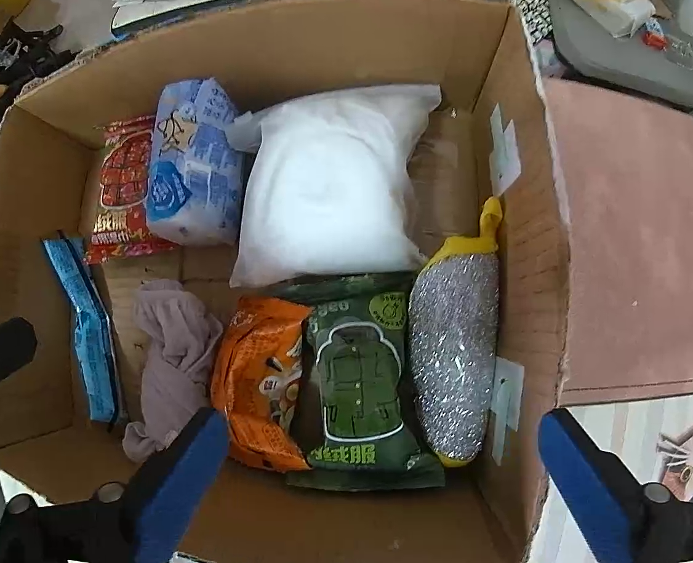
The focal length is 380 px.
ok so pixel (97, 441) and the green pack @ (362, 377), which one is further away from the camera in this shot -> Pixel (97, 441)
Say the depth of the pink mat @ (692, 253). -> 211 mm
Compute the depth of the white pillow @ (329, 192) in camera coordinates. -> 184 mm
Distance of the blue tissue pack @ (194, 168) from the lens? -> 206 mm
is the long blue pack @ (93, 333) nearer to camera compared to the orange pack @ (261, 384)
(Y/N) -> N
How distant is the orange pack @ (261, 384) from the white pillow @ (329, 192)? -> 107 mm
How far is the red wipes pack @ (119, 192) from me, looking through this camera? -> 227 mm
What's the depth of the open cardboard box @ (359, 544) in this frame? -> 139 mm
